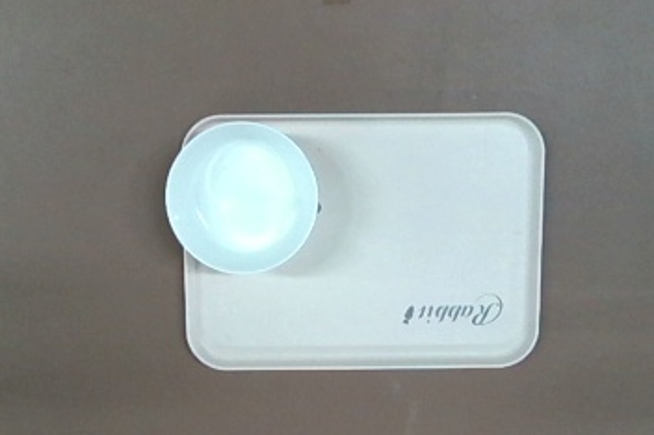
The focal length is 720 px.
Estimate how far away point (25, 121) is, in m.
0.609
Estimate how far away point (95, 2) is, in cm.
59.7
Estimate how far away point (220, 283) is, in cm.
62.5
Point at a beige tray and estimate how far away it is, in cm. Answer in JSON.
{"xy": [431, 229], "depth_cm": 61.9}
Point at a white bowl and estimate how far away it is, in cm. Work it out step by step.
Location: (240, 194)
Opposite edges: (166, 198), (316, 198)
Span in the image = 316 - 166 = 150 px
Physical span ≈ 11.9 cm
Distance = focal length * physical span / span in the image = 720 * 11.9 / 150 = 57.1 cm
